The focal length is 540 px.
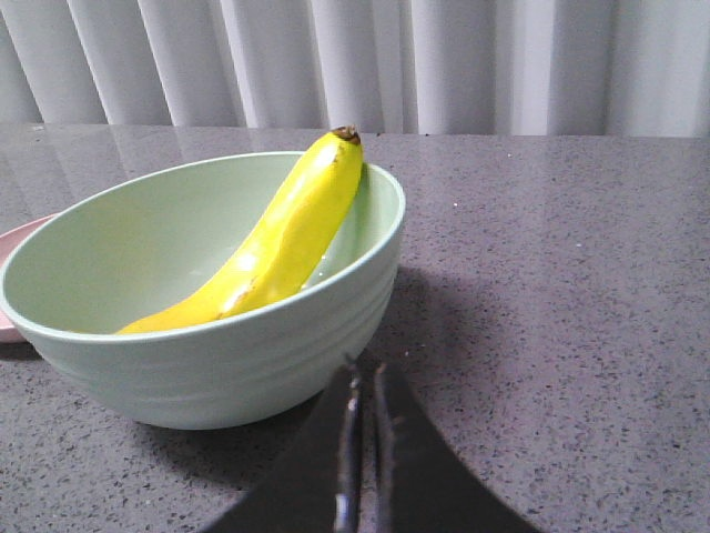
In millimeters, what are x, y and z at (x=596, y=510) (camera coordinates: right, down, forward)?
(93, 100, 215)

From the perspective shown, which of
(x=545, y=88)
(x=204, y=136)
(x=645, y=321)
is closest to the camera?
(x=645, y=321)

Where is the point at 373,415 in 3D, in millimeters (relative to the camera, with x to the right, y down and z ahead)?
(2, 26, 89)

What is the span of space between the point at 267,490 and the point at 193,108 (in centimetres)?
83.4

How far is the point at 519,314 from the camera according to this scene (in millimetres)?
330

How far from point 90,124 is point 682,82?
84.7cm

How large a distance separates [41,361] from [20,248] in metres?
0.103

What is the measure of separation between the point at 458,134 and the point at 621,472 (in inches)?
19.66

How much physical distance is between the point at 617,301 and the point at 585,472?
0.436 feet

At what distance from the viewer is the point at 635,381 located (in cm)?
27.2

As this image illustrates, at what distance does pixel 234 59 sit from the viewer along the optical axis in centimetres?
75.9

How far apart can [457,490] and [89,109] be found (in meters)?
0.995

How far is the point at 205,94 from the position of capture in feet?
2.658

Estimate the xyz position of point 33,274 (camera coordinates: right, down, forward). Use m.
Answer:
(-0.161, 0.010, 0.272)

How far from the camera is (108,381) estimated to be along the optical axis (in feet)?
0.687

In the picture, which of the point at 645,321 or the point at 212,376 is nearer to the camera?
the point at 212,376

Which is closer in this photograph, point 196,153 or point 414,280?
point 414,280

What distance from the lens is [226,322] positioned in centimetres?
19.1

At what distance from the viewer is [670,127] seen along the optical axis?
0.566m

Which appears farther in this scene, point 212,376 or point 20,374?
point 20,374

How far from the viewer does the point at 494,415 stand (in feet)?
0.862

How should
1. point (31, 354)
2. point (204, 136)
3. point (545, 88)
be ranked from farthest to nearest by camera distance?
point (204, 136) → point (545, 88) → point (31, 354)

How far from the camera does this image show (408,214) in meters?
0.470
